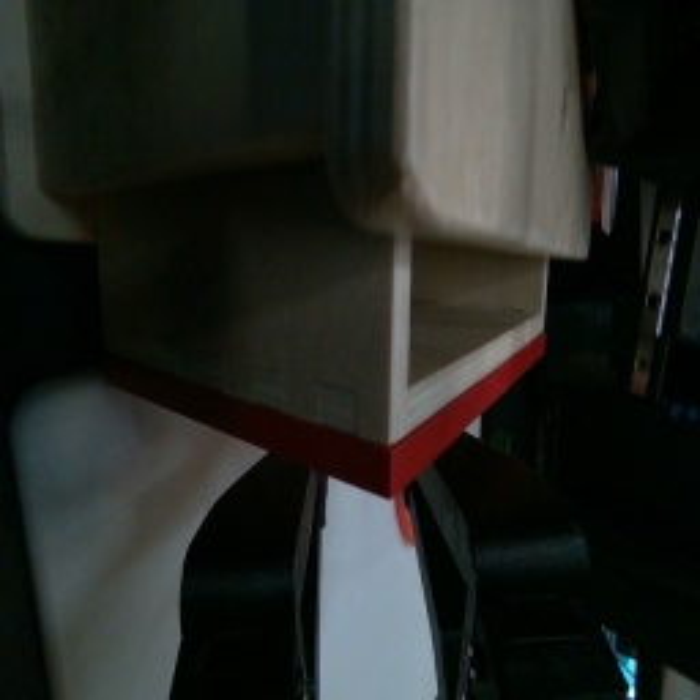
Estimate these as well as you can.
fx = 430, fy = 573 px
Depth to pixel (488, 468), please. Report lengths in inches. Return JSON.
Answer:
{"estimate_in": 3.6}
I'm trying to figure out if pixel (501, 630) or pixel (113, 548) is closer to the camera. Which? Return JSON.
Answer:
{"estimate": "pixel (501, 630)"}
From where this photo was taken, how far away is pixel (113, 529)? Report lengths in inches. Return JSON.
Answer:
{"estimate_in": 4.6}
